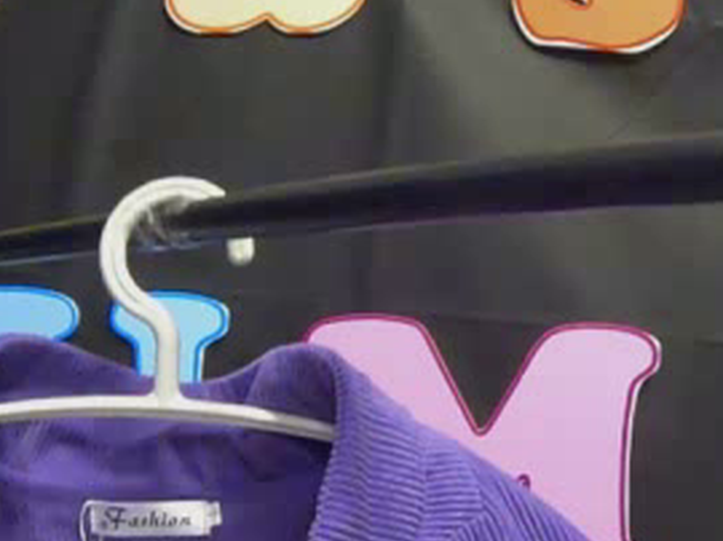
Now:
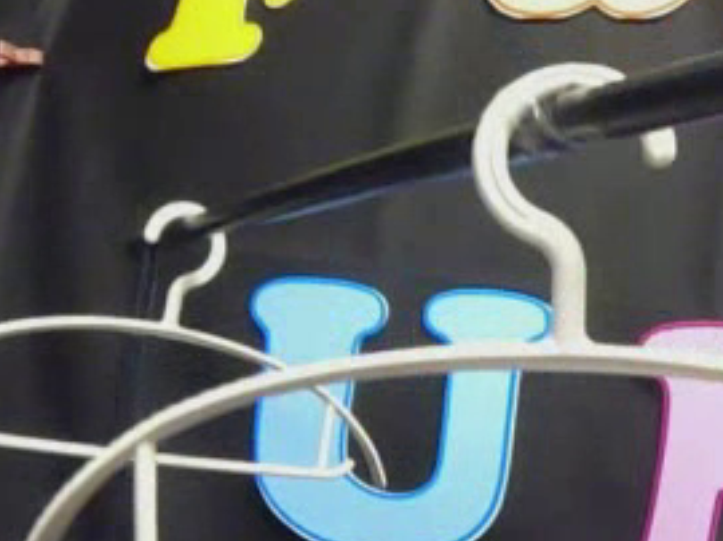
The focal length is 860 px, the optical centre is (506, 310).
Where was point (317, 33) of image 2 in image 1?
[8, 47]
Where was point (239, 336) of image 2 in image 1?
out of view
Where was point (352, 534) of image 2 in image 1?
hidden
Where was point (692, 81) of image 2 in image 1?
[266, 202]
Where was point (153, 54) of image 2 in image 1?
out of view
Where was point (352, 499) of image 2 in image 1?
hidden
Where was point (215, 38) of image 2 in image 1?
out of view
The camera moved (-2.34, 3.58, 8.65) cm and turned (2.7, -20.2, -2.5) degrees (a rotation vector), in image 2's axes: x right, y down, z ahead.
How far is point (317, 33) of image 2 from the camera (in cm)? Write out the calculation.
In image 1: (8, 47)
Lens distortion: too large to triangulate
Depth by eye ≈ 91.6 cm
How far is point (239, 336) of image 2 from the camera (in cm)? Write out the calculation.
In image 1: out of view, so can't triangulate
Depth by eye ≈ 86.6 cm
